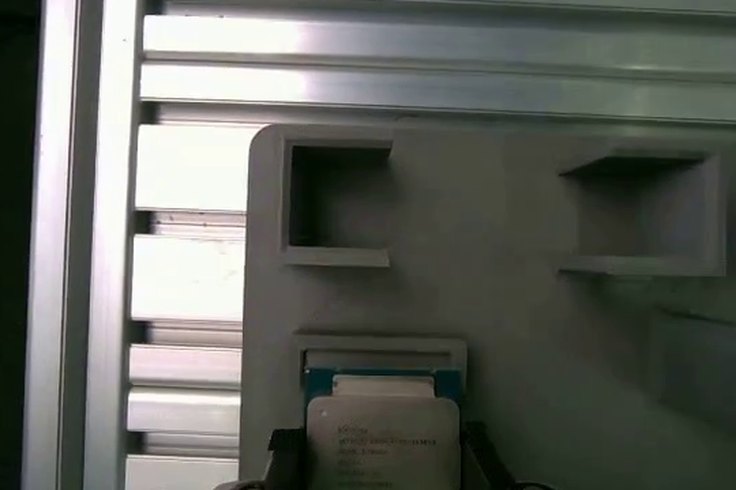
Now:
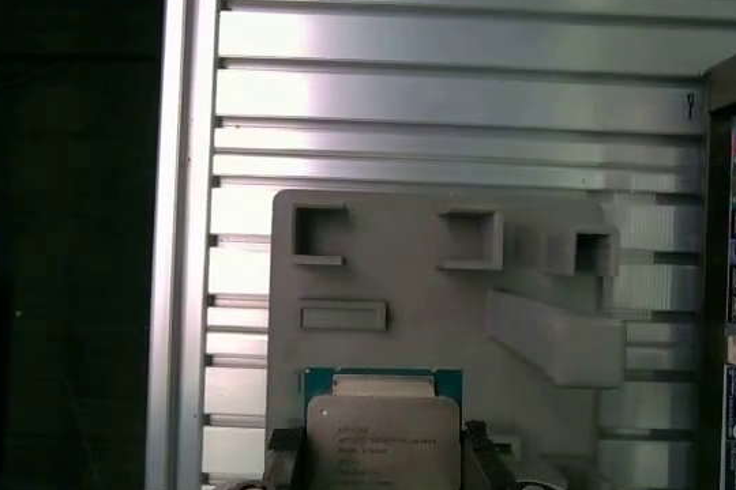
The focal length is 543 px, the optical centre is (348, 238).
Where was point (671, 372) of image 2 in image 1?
out of view
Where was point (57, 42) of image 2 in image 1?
[18, 6]
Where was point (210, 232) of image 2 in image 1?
[136, 204]
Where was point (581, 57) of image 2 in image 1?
out of view
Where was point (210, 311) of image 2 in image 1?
[135, 350]
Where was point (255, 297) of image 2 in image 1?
[218, 325]
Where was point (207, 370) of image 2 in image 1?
[130, 460]
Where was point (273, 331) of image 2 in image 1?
[249, 390]
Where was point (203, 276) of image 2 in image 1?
[122, 287]
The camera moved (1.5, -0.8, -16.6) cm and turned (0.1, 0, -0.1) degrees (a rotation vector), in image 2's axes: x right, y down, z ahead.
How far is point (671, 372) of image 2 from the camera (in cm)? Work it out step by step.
Match in image 1: out of view, so can't triangulate
Depth by eye ~ 36.1 cm
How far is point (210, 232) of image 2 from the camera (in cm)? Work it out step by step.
Match in image 1: (136, 204)
Lens distortion: small
Without the rotation = (136, 204) rotated by (-0.1, 0, 0.1) degrees = (136, 205)
Shift in x = 136 - 210 = -74 px
Pixels from centre = 136 - 348 = -212 px
Depth = (focal length * move right - pixels from centre * move ahead) / shift = (543 * 1.5 - (-212) * (-16.6)) / (-74) = (814.5 - 3519.2) / (-74) = -2704.7 / (-74) = 36.5 cm
